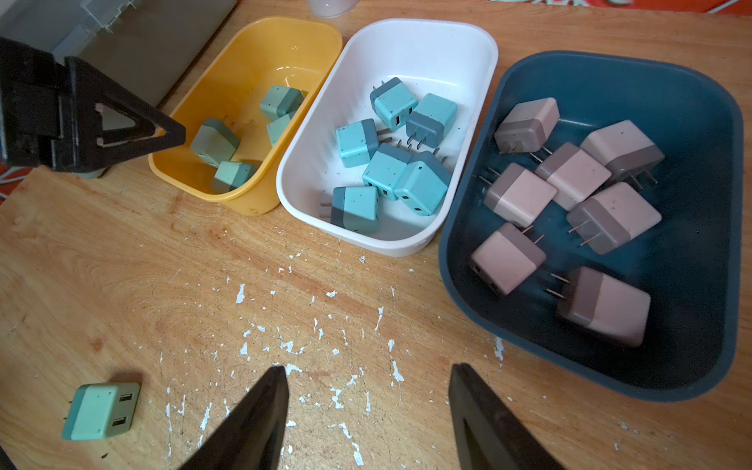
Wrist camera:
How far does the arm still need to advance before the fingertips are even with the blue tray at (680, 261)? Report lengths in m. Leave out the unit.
0.094

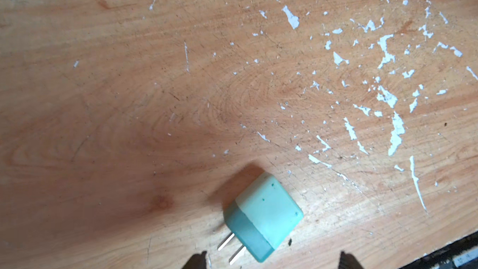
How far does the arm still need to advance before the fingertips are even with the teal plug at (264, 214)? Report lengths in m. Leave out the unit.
0.060

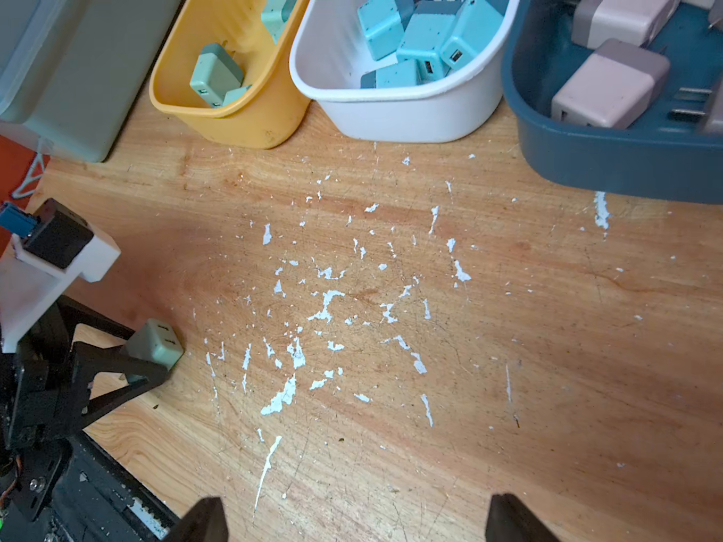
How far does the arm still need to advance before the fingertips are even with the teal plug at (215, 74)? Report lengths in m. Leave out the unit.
0.366

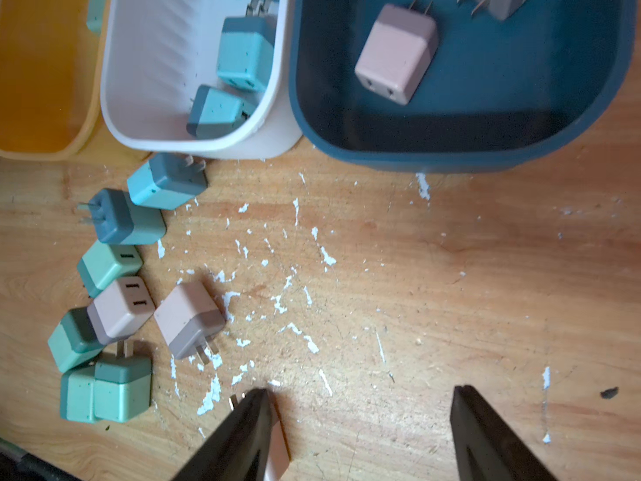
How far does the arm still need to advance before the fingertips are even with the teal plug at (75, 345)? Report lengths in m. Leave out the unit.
0.139

